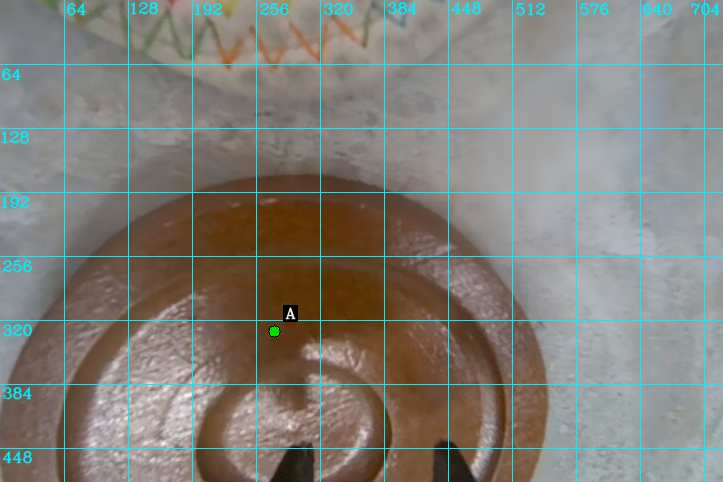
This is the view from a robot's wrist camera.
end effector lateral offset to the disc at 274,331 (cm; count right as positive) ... -2
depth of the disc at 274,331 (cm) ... 9
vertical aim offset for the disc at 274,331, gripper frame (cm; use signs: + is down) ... -2
